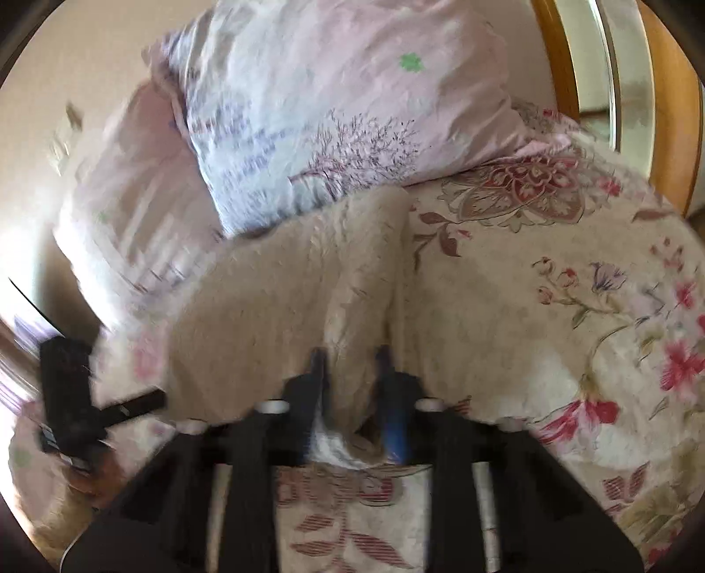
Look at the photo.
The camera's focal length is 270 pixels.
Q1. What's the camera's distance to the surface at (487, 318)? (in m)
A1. It's roughly 0.161 m from the lens.

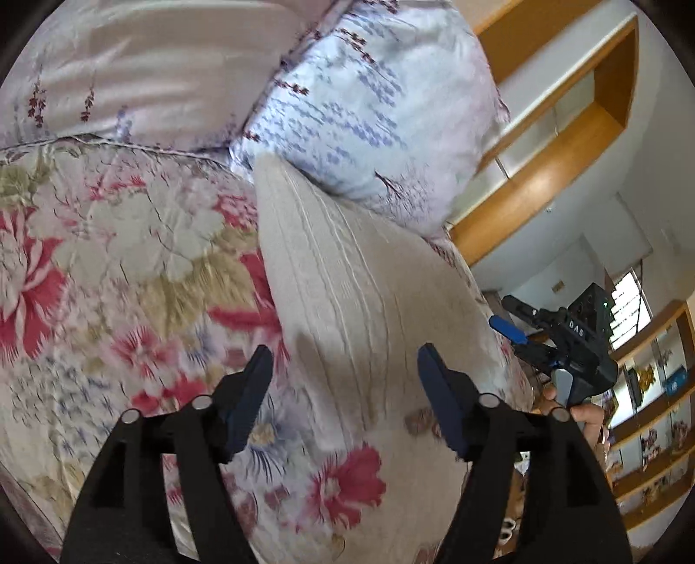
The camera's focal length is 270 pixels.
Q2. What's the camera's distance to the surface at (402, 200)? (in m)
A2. It's roughly 0.356 m from the lens.

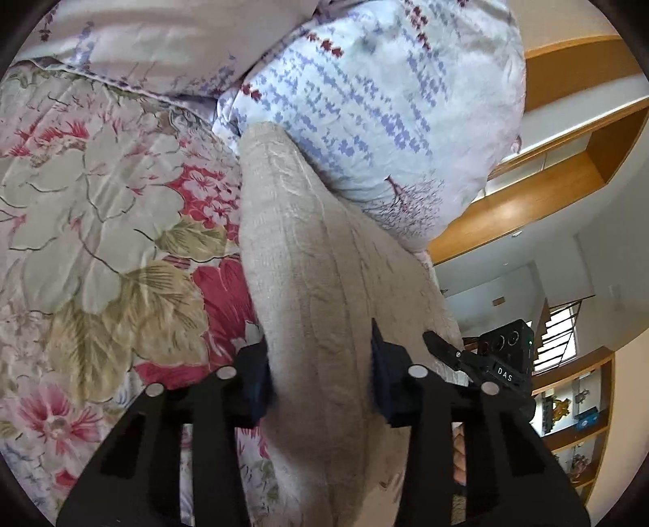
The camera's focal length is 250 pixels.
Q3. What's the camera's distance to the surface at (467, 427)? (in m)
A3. It's roughly 0.062 m from the lens.

